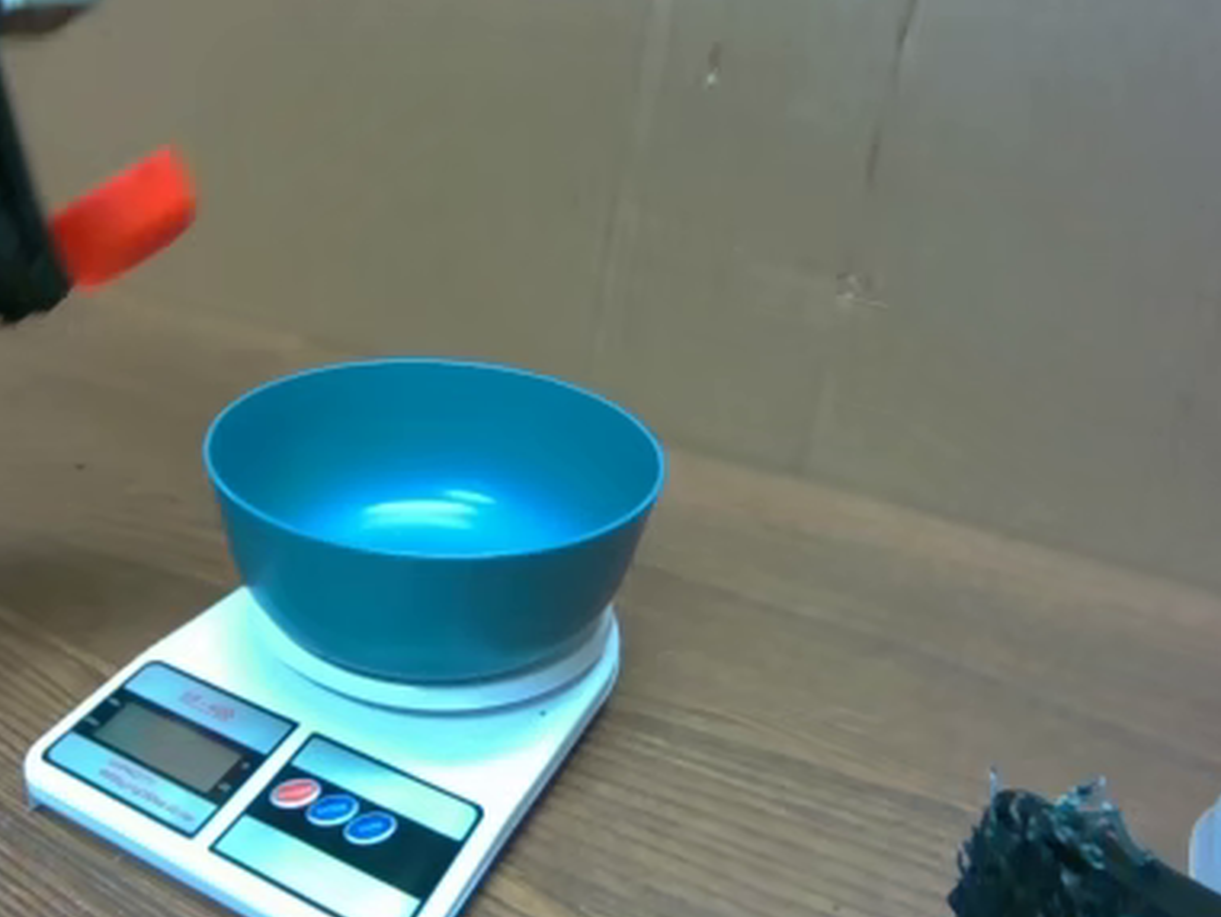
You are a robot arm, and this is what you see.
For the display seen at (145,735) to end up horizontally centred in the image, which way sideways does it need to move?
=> Right
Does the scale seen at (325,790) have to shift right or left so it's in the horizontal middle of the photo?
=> Right
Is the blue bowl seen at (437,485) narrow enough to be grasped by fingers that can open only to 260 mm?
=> Yes
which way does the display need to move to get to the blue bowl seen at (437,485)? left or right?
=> Right
